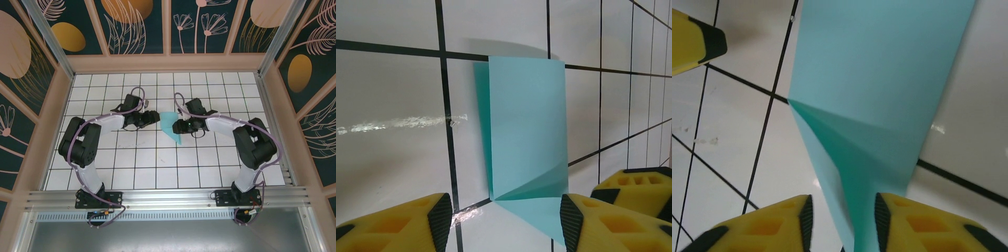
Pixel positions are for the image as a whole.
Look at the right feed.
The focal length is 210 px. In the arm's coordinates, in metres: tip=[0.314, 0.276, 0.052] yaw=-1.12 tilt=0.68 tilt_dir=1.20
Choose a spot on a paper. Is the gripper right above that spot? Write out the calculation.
Paper: at (881, 89)
Spot straight below the gripper: (874, 184)
Error right in the image ≈ 0.006 m
Error up in the image ≈ 0.057 m
Image right, in the arm's axes = (cos(yaw), sin(yaw)) = (cos(-1.12), sin(-1.12)) = (0.436, -0.900)
Image up, in the arm's axes = (-sin(yaw), cos(yaw)) = (0.900, 0.436)
Move = error right · image right + error up · image up = 0.006 · (0.436, -0.900) + 0.057 · (0.900, 0.436) = (0.054, 0.019) m
Target = tip + move = (0.314, 0.276) + (0.054, 0.019) = (0.368, 0.295) m
Distance to move = √(0.054² + 0.019²) = 0.057 m
Lined up (within 0.02 m)? 0.057 ≥ 0.02, so no
